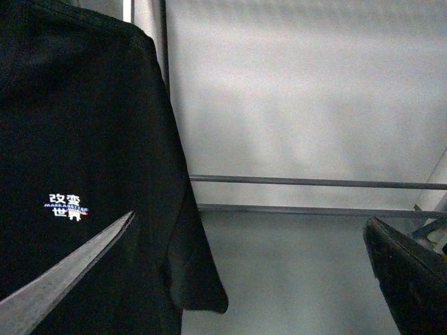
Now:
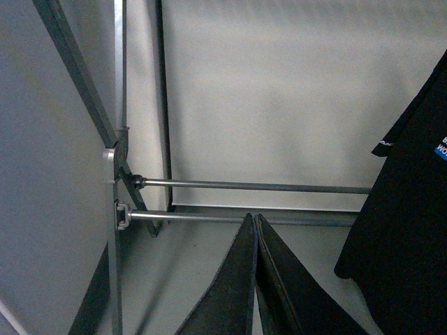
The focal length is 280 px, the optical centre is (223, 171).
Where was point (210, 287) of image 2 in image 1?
on the gripper
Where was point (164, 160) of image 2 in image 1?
hidden
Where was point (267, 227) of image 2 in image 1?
on the gripper
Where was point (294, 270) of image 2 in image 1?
on the gripper
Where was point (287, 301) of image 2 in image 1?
on the gripper
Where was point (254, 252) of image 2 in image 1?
on the gripper
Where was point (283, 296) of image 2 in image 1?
on the gripper
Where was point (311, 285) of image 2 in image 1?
on the gripper
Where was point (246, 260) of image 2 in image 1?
on the gripper
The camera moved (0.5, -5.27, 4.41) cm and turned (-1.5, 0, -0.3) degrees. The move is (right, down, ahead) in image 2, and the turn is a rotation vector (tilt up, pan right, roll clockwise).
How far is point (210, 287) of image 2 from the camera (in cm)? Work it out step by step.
Same point in image 1: it moves with the camera, so can't triangulate
Depth by eye ≈ 6.6 cm
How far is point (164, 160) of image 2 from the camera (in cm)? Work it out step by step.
Same point in image 1: hidden, so can't triangulate
Depth by eye ≈ 141.2 cm
